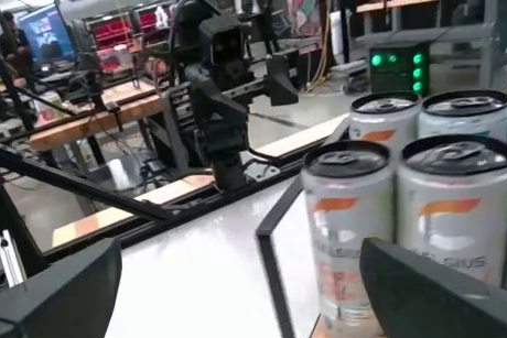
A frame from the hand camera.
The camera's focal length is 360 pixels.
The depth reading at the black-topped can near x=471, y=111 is twenty-four centimetres.
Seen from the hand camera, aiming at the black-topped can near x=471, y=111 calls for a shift up.
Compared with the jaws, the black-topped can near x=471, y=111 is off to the right.
